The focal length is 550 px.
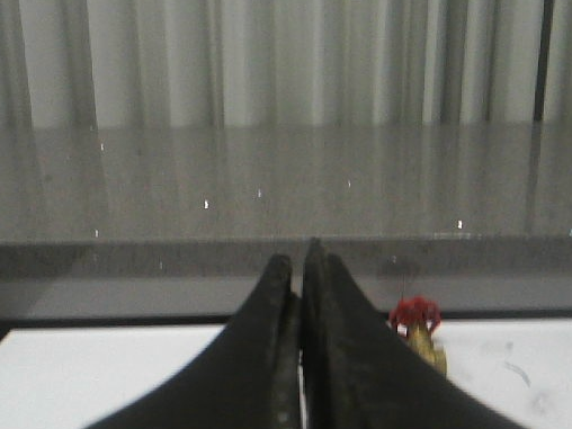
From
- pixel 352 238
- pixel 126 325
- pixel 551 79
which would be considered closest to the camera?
pixel 352 238

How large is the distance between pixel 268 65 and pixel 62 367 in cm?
81.5

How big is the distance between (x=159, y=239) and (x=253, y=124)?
0.65 metres

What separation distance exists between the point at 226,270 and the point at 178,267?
51 mm

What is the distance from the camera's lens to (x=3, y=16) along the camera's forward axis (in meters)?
1.11

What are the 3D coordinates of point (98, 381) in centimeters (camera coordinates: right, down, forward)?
(-16.8, 14.9, 52.3)

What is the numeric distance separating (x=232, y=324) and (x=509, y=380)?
472mm

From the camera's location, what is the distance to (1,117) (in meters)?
1.18

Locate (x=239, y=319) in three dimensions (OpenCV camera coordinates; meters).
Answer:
(-0.008, 0.018, 0.096)

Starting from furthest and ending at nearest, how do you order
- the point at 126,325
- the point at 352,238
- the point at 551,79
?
the point at 551,79, the point at 126,325, the point at 352,238

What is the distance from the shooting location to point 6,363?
0.55m

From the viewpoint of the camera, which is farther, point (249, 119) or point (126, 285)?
point (249, 119)

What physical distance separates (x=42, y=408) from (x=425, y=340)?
33.6cm

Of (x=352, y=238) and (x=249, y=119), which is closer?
(x=352, y=238)

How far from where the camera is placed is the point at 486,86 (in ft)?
3.81

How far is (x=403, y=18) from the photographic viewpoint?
1114 mm

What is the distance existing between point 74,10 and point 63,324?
0.74 meters

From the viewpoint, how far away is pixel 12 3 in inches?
43.74

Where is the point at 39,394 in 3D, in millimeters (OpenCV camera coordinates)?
(-212, 154, 505)

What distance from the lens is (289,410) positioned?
0.07 metres

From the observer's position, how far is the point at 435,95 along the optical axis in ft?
3.77

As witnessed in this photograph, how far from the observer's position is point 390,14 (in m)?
1.09
